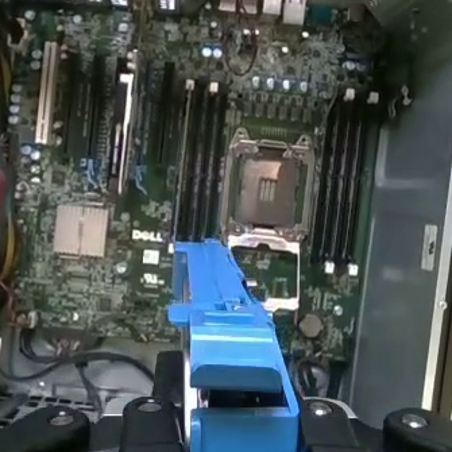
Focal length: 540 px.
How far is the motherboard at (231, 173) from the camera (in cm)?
47.4
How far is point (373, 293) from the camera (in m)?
0.456
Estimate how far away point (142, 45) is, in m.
0.428
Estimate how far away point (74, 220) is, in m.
0.468
